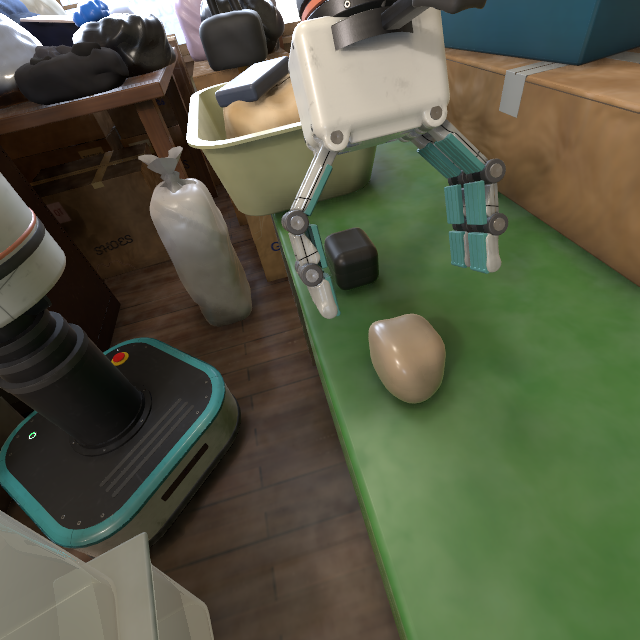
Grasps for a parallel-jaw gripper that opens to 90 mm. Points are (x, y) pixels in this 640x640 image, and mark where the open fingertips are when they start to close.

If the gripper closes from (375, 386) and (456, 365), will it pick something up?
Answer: Yes

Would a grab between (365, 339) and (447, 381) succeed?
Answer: Yes

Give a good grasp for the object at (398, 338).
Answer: [[355, 356], [457, 363]]

